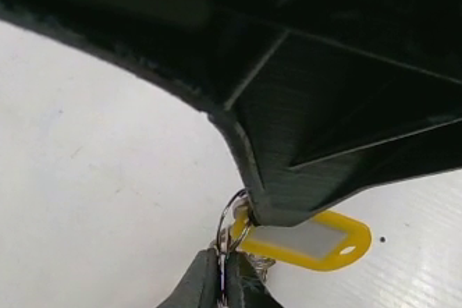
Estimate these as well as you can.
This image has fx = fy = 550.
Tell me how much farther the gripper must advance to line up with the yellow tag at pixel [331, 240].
0.012 m

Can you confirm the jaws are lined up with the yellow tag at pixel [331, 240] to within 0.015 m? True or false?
false

